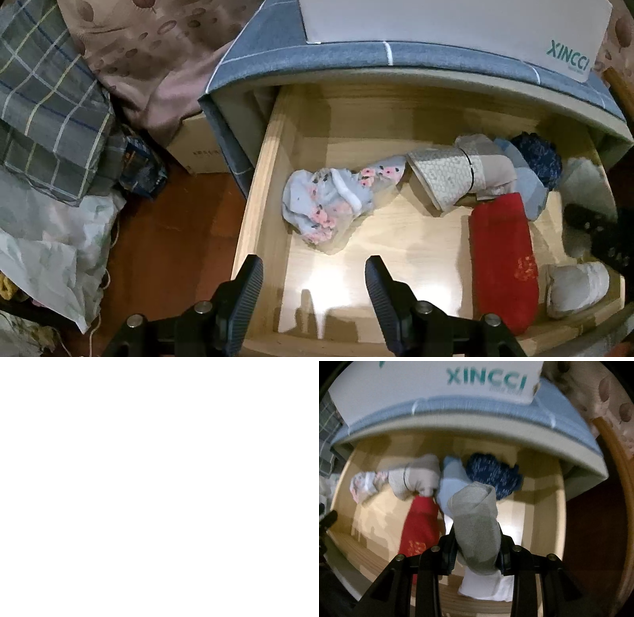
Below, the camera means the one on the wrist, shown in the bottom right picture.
[request] Straight-line distance, the grey rolled underwear at pixel (476, 518) to the spot at (377, 500) (cm)?
[reply] 23.5 centimetres
[request] Straight-line distance, the spot at (461, 539) to the spot at (407, 445) (cm)?
[reply] 26.4 centimetres
[request] Straight-line distance, the spot at (435, 407) to the spot at (382, 481) (cm)?
[reply] 18.3 centimetres
[request] Straight-line distance, the spot at (427, 509) to the spot at (487, 397) (cm)?
[reply] 14.6 centimetres
[request] Estimate the depth separation of the spot at (427, 509) relative to the spot at (487, 397). Report lengths in cm.
[reply] 5.8 centimetres
[request] Let me know the depth of the spot at (461, 539). Report lengths in cm.
[reply] 8.4 centimetres
[request] Guess how far the grey rolled underwear at pixel (476, 518) is from the lens. Report lengths in cm.
[reply] 8.0 centimetres
[request] How much more remote from the camera is the spot at (407, 445) than the spot at (435, 407) (cm)?
[reply] 15.5 centimetres
